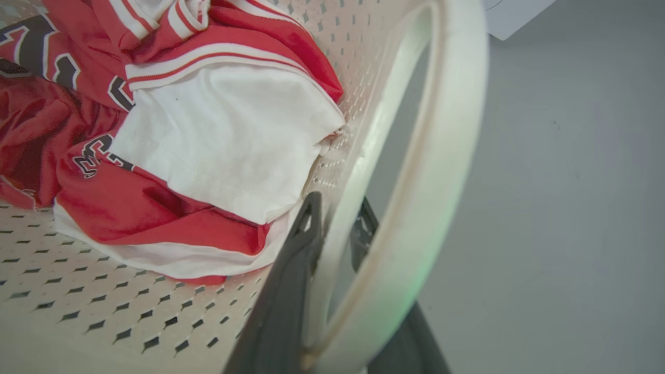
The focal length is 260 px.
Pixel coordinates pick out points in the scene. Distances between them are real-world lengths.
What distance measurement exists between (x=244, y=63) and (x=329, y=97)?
0.233 ft

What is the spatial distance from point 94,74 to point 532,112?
0.60m

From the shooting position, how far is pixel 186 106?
0.644 feet

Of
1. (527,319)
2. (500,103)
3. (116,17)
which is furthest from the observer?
(500,103)

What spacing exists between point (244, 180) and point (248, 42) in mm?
109

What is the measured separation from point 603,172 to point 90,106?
722 millimetres

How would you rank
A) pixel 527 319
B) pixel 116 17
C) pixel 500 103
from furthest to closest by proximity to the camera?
pixel 500 103
pixel 527 319
pixel 116 17

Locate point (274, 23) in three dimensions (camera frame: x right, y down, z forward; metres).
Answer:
(-0.046, -0.132, 0.208)

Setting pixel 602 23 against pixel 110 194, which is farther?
pixel 602 23

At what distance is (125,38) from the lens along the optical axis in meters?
0.18

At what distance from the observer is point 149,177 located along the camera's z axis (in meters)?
0.19

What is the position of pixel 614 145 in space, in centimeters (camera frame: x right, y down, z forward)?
(52.3, -7.4, 45.1)

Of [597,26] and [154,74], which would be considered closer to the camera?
[154,74]

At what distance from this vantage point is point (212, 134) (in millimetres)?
198

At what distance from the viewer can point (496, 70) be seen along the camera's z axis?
1.454ft

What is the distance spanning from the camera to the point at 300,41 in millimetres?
211

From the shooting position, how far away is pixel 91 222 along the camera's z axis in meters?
0.18

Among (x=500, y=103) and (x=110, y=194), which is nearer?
(x=110, y=194)

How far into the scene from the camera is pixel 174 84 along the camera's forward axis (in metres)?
0.20

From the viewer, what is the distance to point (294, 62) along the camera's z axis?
0.20 m

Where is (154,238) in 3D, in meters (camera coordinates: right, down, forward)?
(-0.129, 0.039, 0.186)

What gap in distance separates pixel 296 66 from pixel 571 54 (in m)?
0.56

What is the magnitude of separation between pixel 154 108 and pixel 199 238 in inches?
4.08
